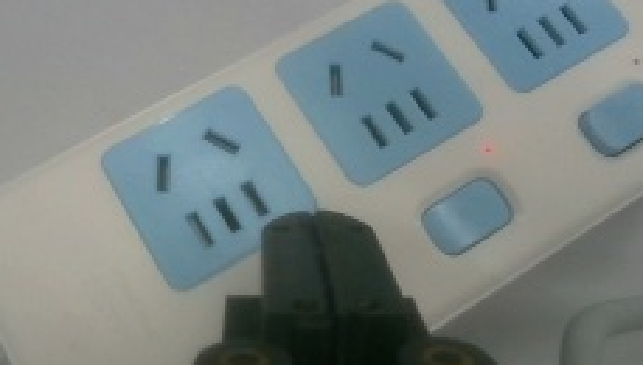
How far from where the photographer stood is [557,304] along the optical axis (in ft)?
0.51

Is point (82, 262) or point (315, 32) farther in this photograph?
point (315, 32)

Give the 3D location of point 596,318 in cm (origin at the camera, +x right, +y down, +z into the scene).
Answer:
(5.4, 2.7, 12.6)

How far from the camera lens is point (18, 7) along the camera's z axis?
0.16 m

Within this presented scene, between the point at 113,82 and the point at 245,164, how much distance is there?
5.8cm

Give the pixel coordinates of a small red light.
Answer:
(487, 147)

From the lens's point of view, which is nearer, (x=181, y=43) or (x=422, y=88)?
(x=422, y=88)

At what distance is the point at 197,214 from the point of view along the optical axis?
121 mm

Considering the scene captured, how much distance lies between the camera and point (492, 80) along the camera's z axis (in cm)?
13.9

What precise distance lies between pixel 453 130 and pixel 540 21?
3.5 cm

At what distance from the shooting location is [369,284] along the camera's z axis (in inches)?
3.24

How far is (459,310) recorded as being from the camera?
0.12 m

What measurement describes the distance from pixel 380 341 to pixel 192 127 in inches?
2.68

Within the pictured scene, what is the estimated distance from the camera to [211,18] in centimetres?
17.0

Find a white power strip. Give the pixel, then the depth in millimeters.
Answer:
[562,65], 143 millimeters

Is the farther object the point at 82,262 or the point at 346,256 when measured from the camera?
the point at 82,262

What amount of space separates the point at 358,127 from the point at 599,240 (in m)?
0.07

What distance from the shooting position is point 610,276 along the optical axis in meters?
0.16

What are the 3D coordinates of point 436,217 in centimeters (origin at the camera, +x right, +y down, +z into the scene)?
(2.3, 0.7, 12.7)
